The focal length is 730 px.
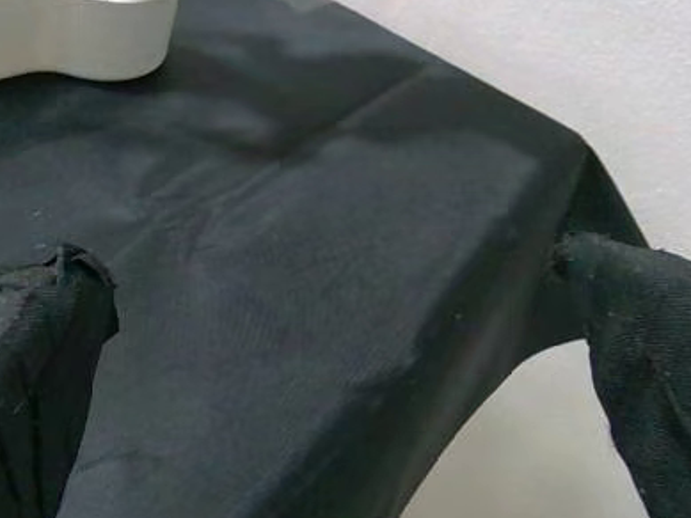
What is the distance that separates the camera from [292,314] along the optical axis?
0.243 metres

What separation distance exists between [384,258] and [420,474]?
0.257 ft

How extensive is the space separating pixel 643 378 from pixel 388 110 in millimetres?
292

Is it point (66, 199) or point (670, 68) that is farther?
point (670, 68)

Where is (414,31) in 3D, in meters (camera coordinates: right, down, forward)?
(0.045, -0.150, 0.466)

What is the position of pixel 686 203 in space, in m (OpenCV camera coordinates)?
(0.206, -0.035, 0.451)

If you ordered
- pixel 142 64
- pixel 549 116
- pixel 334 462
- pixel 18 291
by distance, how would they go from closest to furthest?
1. pixel 18 291
2. pixel 334 462
3. pixel 142 64
4. pixel 549 116

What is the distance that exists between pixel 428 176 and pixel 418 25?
0.178 metres

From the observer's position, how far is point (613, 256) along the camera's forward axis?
0.319 ft

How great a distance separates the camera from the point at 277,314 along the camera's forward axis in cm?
24.1

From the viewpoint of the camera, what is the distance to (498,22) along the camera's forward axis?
0.442m

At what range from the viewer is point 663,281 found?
87 mm

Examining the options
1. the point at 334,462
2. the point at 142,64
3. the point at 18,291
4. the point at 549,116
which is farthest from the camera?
the point at 549,116

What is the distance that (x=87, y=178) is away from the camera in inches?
10.29

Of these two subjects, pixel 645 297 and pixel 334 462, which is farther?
pixel 334 462

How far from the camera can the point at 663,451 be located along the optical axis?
0.084 meters

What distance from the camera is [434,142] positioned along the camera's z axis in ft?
1.163

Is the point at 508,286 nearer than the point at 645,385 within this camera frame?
No

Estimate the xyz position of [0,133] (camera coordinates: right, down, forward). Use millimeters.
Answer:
(-132, -48, 264)

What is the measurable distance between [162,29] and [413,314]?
168 mm

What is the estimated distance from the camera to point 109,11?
28.1 centimetres

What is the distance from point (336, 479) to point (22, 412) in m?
0.153

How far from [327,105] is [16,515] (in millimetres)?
299
